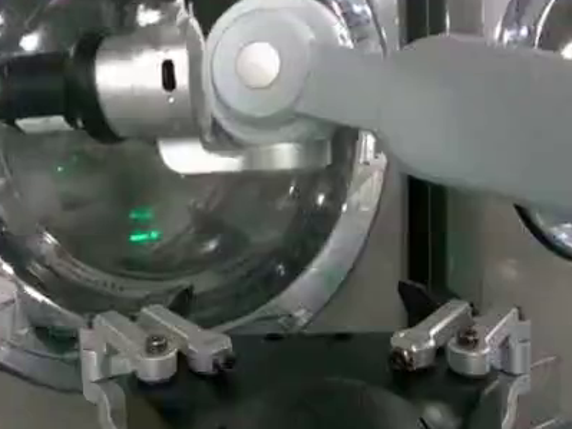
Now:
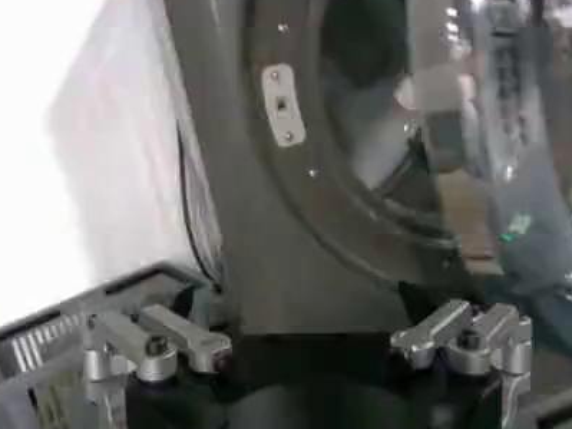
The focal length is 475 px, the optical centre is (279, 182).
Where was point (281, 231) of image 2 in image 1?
out of view
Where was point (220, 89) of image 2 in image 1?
out of view
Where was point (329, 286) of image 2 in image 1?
out of view
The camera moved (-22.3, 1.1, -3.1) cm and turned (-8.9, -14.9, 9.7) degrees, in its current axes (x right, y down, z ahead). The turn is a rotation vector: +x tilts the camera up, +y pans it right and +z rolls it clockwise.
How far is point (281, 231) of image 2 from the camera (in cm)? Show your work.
In image 1: out of view, so can't triangulate
Estimated depth ≈ 51.0 cm
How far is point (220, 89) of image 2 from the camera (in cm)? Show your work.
In image 1: out of view, so can't triangulate
Estimated depth ≈ 48.2 cm
